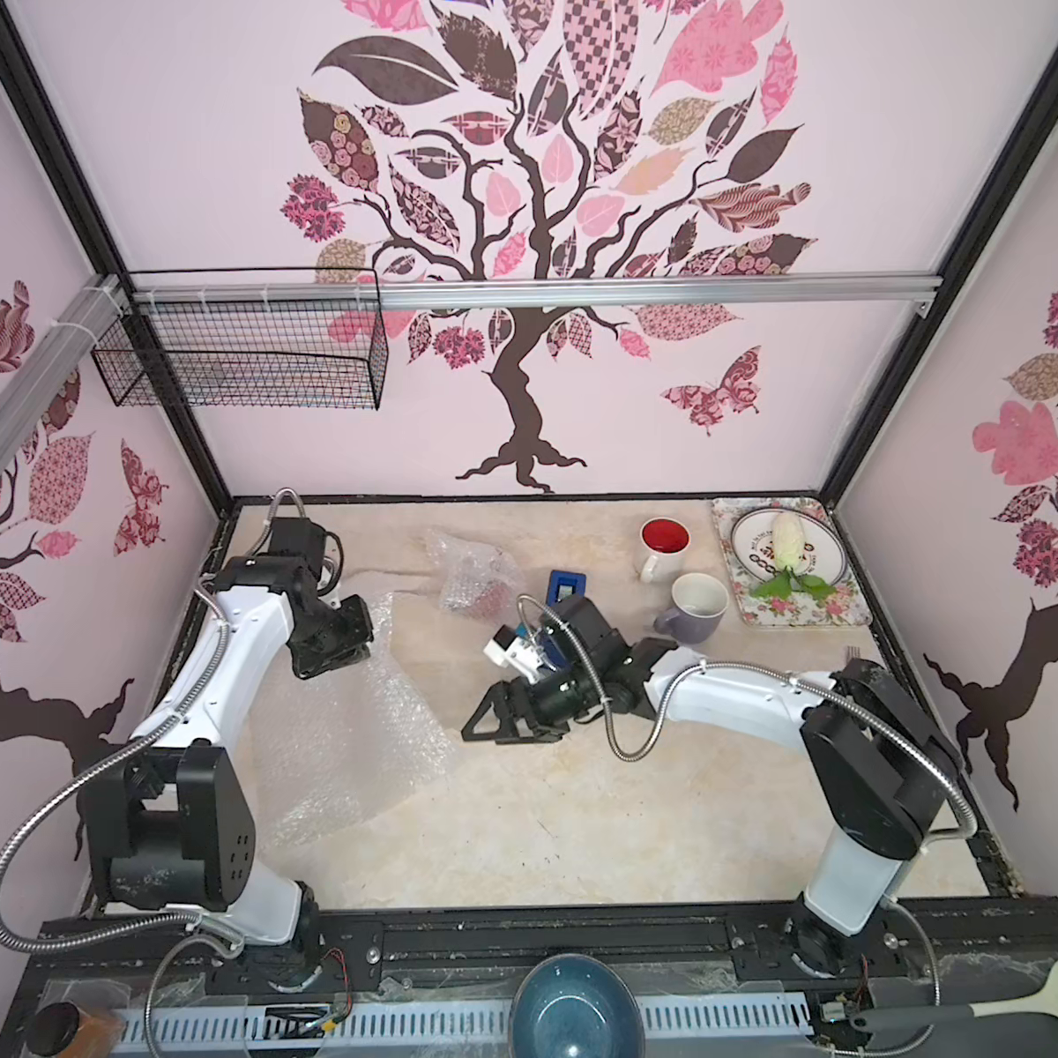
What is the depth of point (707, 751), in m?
0.916
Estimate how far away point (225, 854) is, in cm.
45.5
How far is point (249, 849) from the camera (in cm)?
49.2
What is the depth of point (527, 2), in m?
0.703
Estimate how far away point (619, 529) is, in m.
1.191
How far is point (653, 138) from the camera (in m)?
0.808
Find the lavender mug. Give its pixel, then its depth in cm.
(698, 603), 104.7 cm
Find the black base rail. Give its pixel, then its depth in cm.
(868, 975), 72.7 cm
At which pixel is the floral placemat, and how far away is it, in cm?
(846, 604), 107.1 cm
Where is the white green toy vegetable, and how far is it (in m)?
(788, 532), 1.127 m
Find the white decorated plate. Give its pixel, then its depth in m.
(825, 554), 1.129 m
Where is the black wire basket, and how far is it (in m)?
(318, 339), 0.966 m
